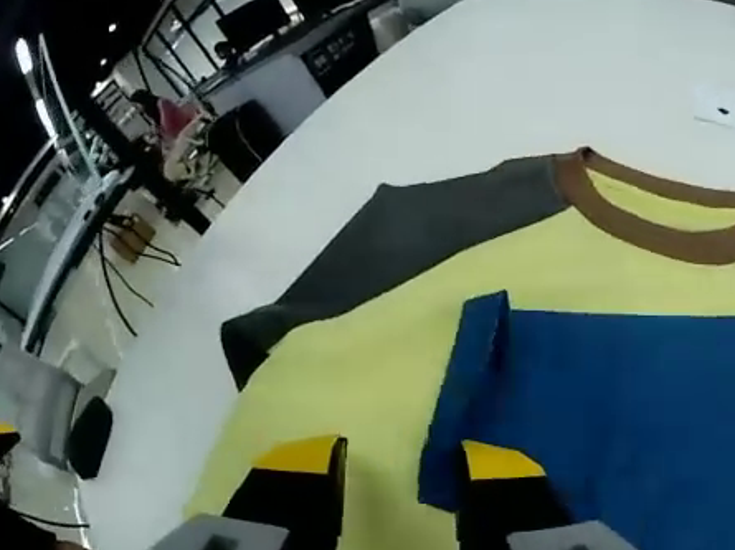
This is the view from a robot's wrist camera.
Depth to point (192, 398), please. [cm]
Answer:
22.5 cm
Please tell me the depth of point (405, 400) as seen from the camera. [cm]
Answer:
14.6 cm
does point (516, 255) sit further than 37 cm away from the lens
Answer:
No
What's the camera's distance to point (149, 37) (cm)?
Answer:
407.4 cm
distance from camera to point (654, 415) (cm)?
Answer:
8.8 cm
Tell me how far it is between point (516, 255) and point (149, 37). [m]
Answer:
6.891 m
